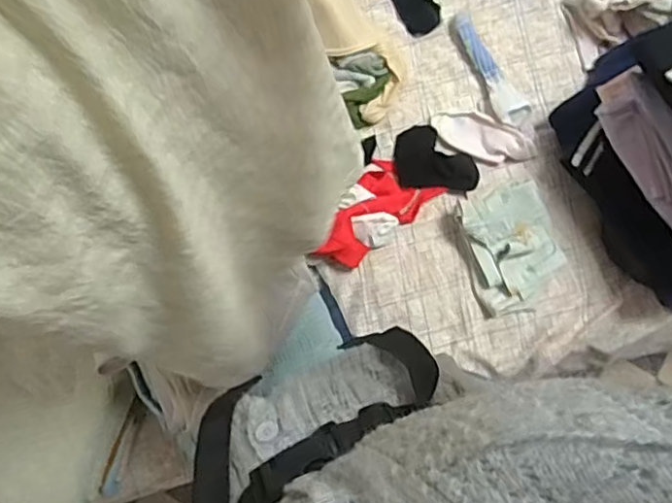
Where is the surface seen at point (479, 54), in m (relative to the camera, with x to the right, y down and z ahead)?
(0.209, -0.287, 0.875)

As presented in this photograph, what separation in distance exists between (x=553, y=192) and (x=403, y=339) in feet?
1.79

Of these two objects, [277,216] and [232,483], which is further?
[277,216]

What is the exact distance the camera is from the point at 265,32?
0.33m

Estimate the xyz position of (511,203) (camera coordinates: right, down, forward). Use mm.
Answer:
(235, -65, 819)

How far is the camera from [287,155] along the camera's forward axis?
16.72 inches

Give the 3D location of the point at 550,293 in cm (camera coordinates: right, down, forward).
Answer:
(29.8, 5.8, 86.0)

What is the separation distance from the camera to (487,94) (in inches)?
34.32

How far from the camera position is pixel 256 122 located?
0.36m

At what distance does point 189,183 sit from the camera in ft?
1.15

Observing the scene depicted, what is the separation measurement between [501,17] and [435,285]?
41.6 cm

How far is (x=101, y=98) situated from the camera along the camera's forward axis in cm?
23.5

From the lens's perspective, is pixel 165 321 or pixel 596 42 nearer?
pixel 165 321

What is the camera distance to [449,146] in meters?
0.87

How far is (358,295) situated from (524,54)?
429 mm

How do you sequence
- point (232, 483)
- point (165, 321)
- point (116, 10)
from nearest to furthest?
point (116, 10), point (232, 483), point (165, 321)

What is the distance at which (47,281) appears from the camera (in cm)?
27.5

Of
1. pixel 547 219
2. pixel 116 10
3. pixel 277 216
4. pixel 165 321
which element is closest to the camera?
pixel 116 10

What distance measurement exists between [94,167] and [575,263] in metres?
0.75

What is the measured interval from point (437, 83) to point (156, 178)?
68.7 centimetres

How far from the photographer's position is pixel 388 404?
1.227ft

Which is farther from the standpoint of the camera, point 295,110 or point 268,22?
point 295,110

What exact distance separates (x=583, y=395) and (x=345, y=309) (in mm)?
658
